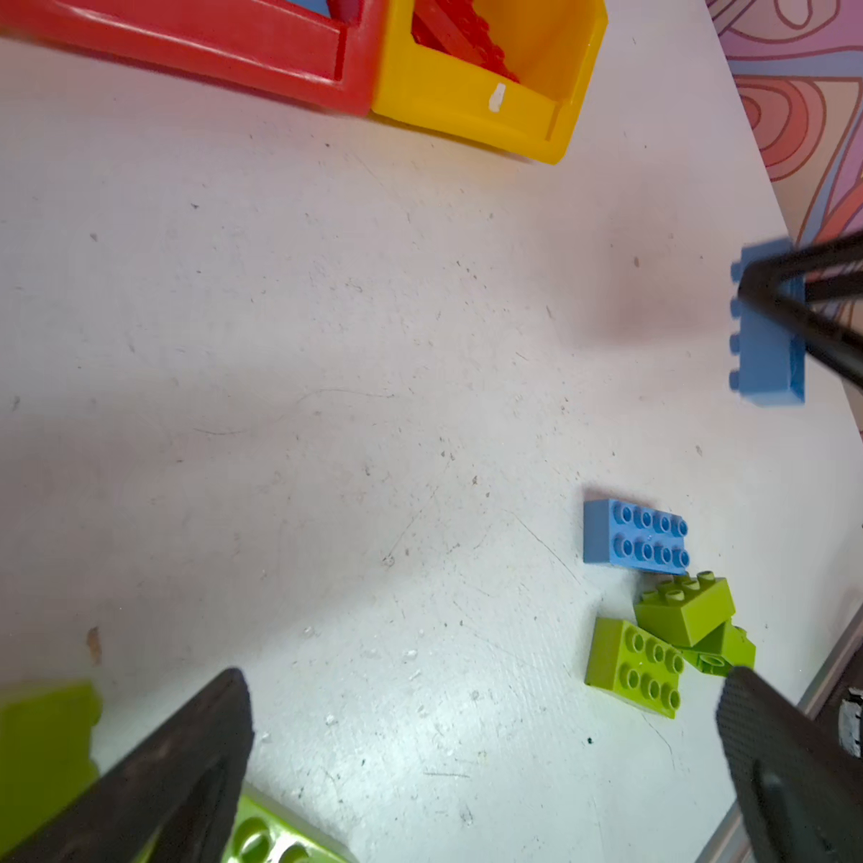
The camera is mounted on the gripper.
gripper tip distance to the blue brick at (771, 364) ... 188mm
